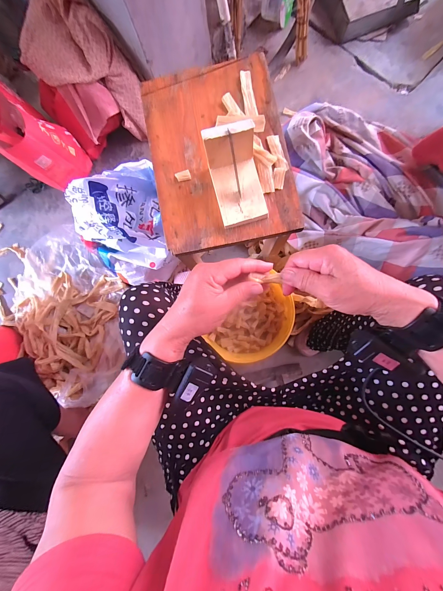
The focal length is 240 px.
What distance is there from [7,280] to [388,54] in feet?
5.194

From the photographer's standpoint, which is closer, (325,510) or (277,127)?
(325,510)

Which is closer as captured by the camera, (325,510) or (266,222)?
(325,510)

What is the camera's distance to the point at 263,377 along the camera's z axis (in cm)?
73.2

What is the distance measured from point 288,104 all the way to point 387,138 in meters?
0.392

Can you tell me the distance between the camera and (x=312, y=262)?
252 mm

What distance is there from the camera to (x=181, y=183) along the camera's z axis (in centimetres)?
41.5

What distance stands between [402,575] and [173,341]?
0.229m

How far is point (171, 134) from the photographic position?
42.5 cm

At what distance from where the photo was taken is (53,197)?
0.870 metres

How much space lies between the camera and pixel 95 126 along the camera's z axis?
77.1 cm

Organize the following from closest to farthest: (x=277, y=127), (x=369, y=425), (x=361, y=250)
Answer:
(x=369, y=425), (x=277, y=127), (x=361, y=250)

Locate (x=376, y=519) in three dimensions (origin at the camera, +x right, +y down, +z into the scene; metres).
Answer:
(0.112, 0.162, 0.171)

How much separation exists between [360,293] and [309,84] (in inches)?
39.03

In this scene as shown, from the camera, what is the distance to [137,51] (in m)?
0.656

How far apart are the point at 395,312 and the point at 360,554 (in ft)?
0.609

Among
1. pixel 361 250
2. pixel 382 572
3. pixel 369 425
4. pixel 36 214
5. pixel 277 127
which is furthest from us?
pixel 36 214

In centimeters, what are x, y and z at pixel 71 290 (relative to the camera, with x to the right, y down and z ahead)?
(-49.5, -1.7, 77.6)

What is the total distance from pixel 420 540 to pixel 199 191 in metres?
0.460

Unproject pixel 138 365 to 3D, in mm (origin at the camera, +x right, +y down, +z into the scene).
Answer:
(-93, 78, 263)

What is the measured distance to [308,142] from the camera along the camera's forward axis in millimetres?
624

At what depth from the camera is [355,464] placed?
10.02 inches
